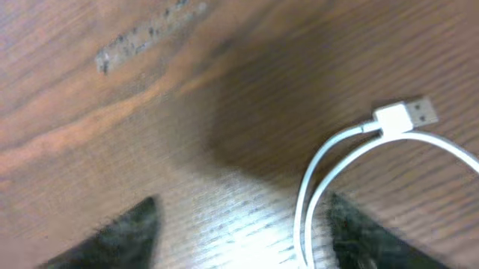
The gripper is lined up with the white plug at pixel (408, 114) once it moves 8.7 cm to the right and 2.9 cm up.
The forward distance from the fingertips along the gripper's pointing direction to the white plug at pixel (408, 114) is 4.5 cm.
